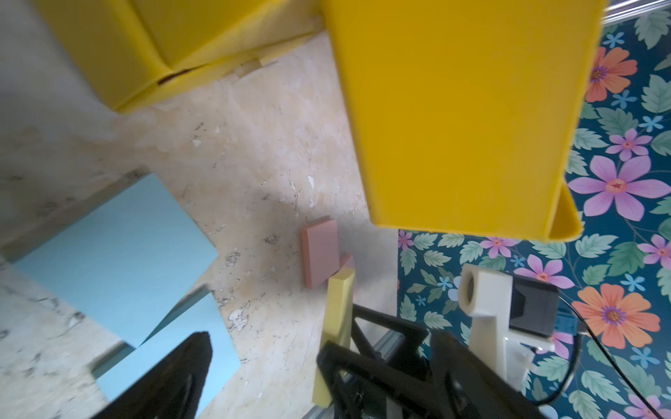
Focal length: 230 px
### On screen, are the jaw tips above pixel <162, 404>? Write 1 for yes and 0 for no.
1

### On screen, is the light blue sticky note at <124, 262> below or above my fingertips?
above

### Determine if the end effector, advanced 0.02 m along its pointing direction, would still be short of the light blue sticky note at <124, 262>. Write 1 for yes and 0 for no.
1

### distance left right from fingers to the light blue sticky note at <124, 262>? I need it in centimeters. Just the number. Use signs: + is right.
-12.2

